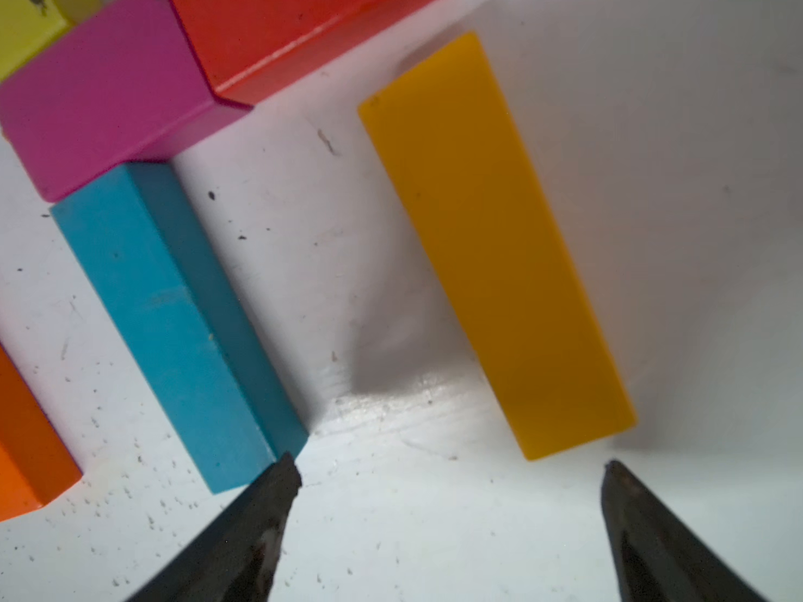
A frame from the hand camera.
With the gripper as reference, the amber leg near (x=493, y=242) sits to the right.
